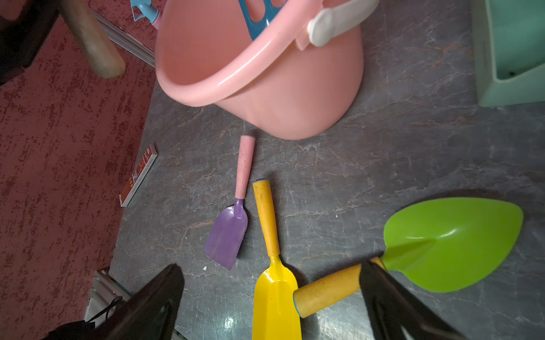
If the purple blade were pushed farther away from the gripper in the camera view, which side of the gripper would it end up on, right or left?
left
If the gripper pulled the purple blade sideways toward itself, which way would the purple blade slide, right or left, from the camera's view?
right
